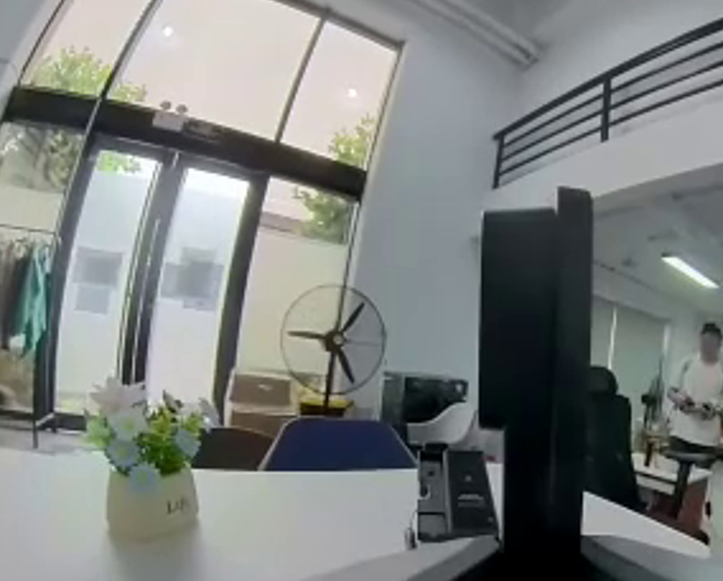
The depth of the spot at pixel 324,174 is 3.98 meters.
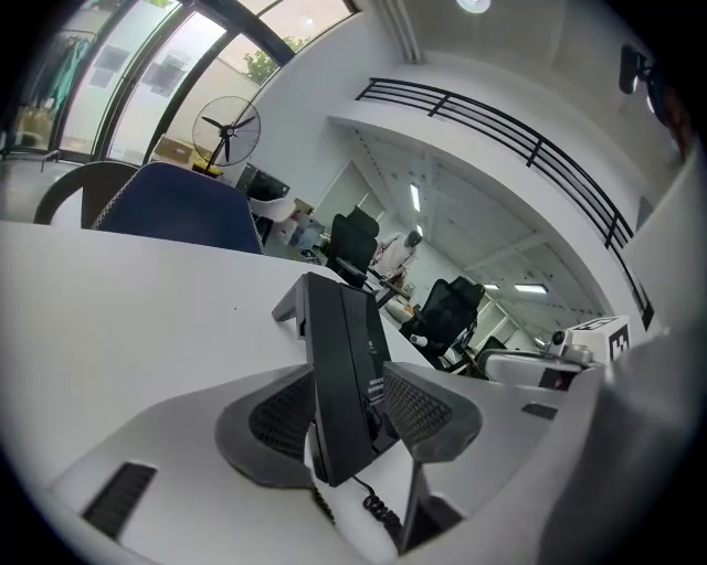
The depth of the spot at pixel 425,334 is 1.36 meters.
